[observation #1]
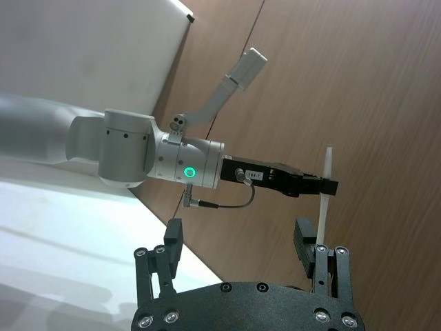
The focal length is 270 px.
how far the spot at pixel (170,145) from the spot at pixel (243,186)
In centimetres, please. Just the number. 34.3
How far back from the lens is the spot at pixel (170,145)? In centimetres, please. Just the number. 31.0
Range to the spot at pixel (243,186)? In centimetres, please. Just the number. 62.9
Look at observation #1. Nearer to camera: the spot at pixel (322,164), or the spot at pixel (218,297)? spot at pixel (218,297)
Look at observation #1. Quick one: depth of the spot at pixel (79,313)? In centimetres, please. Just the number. 35.5
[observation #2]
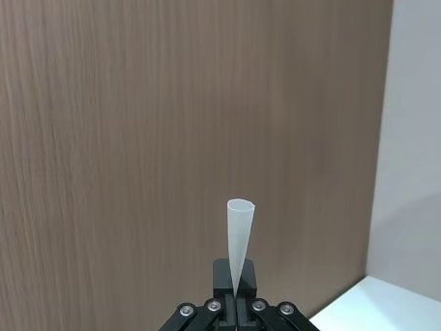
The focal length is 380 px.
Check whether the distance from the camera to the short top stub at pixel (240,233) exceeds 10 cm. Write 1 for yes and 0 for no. 1
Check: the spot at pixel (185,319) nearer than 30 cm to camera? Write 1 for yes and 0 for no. 1
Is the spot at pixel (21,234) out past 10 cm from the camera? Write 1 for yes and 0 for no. 1
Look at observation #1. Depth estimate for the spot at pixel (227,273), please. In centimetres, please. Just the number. 60.6
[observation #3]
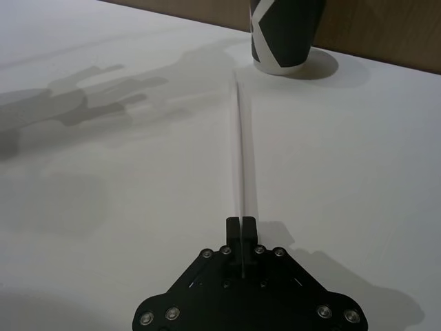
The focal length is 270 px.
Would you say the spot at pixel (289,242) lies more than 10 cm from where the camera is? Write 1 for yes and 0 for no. 1
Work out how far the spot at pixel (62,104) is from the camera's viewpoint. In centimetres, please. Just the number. 29.3
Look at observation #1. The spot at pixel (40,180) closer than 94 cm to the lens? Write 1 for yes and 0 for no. 1
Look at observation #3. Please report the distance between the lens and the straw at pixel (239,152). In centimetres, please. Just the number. 23.4
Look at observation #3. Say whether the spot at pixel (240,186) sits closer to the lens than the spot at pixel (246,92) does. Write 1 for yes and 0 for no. 1
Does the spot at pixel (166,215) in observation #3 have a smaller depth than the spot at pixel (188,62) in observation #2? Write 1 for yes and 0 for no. 1
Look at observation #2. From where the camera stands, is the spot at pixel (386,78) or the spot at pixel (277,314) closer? spot at pixel (277,314)
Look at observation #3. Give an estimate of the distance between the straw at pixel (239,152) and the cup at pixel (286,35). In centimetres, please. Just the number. 14.4
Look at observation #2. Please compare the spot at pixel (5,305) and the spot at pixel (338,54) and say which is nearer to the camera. spot at pixel (5,305)
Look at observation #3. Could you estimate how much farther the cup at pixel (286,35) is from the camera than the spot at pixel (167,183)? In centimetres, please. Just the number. 6.8
